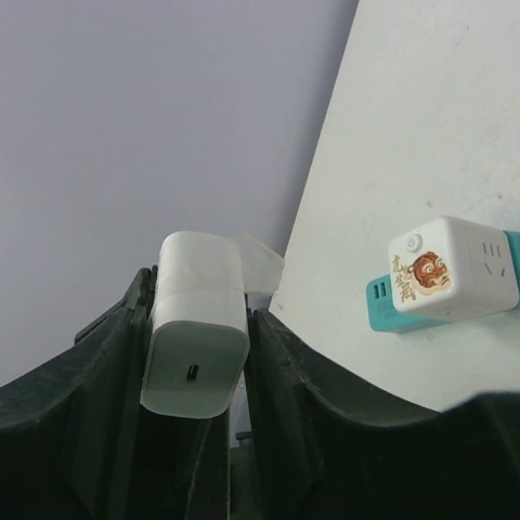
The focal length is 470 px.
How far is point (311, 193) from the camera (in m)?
0.632
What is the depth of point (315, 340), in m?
0.587
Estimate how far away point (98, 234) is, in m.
0.622
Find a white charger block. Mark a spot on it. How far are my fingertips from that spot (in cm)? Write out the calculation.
Where the fingertips would meet: at (193, 317), depth ≈ 14.9 cm
White charger block: at (198, 340), depth ≈ 12.8 cm
Ahead = object depth - fingertip depth = 12.8 - 14.9 = -2.1 cm
Right of the fingertips ≈ 0.2 cm
Down from the fingertips ≈ 0.4 cm
Straight-line distance = √(ahead² + right² + down²) = √((-2.1)² + 0.2² + 0.4²) = 2.1 cm
